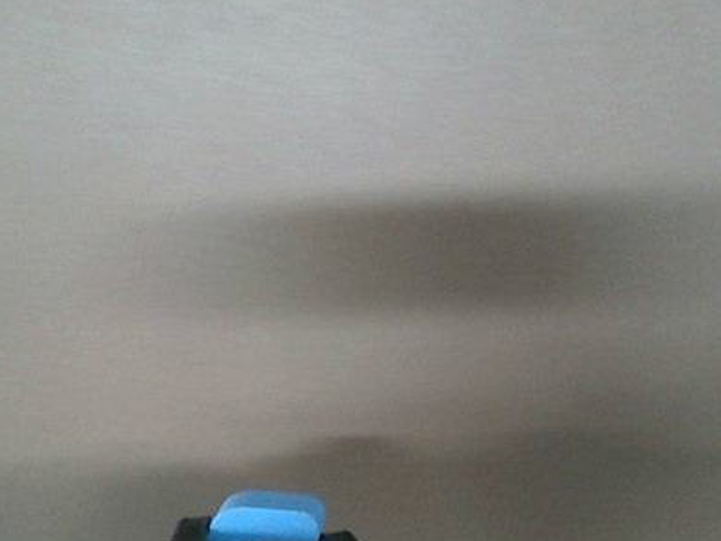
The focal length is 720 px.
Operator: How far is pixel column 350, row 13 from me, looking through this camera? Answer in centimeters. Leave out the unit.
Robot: 18.2
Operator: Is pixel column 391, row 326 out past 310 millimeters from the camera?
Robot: No
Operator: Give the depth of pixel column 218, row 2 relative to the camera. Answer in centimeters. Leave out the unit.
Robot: 18.2
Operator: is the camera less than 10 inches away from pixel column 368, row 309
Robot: Yes
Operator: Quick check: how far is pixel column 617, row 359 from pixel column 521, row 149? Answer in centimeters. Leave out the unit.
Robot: 6.2
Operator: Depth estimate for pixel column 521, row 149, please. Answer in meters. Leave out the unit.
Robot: 0.187
